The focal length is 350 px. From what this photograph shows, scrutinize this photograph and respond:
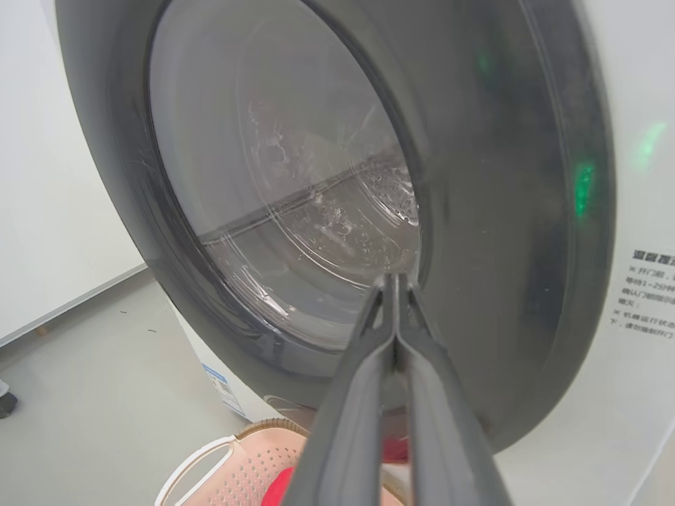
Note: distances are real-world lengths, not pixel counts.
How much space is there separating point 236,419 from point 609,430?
0.598 metres

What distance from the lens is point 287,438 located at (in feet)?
1.471

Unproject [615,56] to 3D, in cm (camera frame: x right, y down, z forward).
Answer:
(10.0, -7.1, 11.0)

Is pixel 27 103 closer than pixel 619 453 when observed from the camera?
No

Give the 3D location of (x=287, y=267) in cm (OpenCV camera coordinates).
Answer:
(-5.4, 1.6, 38.8)

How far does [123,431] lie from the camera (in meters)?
0.646

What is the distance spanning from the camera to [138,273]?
114.2 centimetres

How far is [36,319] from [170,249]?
2.669 ft

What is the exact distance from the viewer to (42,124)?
0.812 meters

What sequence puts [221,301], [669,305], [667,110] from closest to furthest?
1. [667,110]
2. [669,305]
3. [221,301]

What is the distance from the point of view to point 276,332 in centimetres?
36.2

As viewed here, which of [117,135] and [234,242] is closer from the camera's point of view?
[117,135]

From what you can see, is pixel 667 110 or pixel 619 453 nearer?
pixel 667 110

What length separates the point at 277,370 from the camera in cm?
35.6

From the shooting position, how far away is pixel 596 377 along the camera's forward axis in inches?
6.65

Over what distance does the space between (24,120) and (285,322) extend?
82.9 centimetres

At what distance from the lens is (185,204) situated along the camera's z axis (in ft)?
1.217

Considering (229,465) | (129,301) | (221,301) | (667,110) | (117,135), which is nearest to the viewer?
(667,110)

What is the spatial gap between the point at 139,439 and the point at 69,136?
0.693 metres

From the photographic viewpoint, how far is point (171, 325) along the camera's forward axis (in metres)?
0.899

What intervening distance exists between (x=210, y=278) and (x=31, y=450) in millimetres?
560

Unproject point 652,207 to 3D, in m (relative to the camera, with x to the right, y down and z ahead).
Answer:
(0.126, -0.018, 0.122)

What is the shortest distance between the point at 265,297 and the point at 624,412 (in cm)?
31.7
